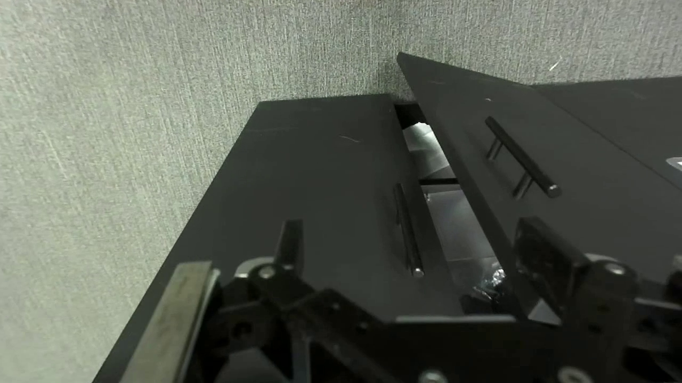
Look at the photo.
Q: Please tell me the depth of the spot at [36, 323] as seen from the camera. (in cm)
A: 155.5 cm
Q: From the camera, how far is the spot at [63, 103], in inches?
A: 43.7 in
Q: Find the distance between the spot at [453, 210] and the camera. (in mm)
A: 590 mm
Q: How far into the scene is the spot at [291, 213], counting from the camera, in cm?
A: 49.2 cm
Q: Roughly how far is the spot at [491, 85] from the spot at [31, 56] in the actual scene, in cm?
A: 117.1 cm
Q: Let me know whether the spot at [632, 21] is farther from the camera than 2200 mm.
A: nope
